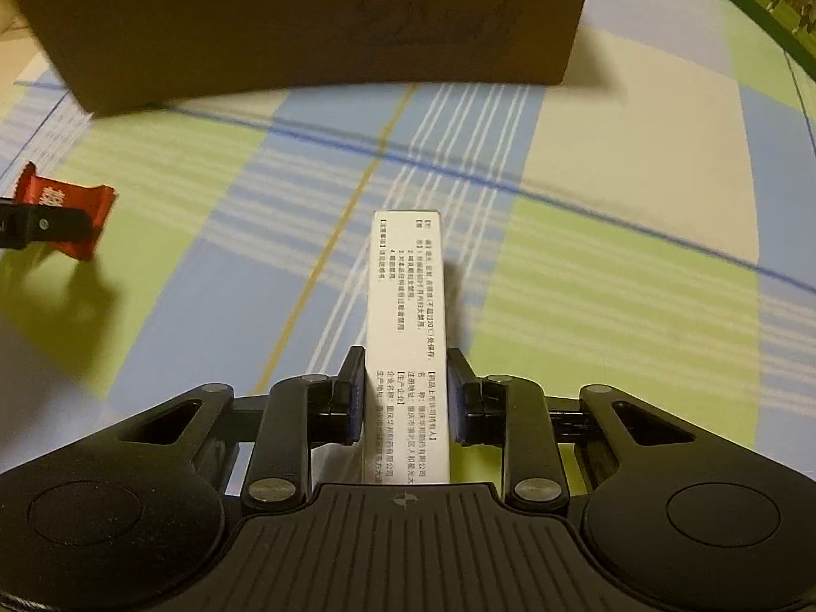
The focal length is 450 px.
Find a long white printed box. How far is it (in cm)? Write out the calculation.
Position in the image: (406, 304)
Edge pixels: (365, 347), (446, 347)
Span in pixels = 446 − 365 = 81 px
Physical span ≈ 2.2 cm
Distance = focal length × physical span ÷ span in pixels = 450 × 2.2 ÷ 81 = 12.2 cm
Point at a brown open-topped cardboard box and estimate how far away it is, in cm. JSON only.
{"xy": [308, 6], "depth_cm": 21.0}
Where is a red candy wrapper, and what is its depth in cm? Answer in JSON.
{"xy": [73, 194], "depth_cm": 20.6}
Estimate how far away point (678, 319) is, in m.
0.185
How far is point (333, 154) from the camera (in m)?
0.238
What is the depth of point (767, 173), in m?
0.225
